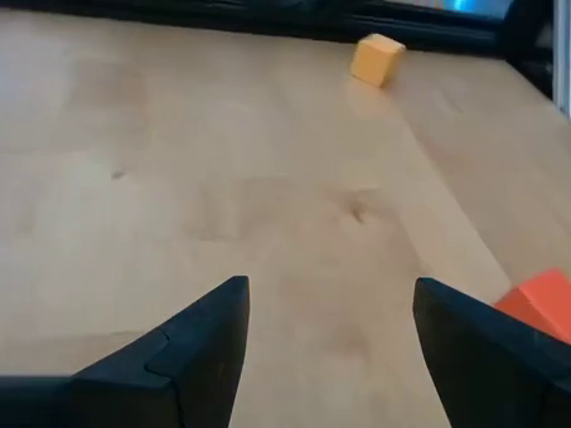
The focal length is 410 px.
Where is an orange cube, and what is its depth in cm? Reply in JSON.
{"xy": [376, 59], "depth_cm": 32.9}
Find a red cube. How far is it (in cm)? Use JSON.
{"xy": [551, 306], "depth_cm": 17.3}
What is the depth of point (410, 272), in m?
0.21
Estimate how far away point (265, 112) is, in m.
0.28
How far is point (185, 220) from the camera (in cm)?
20.4
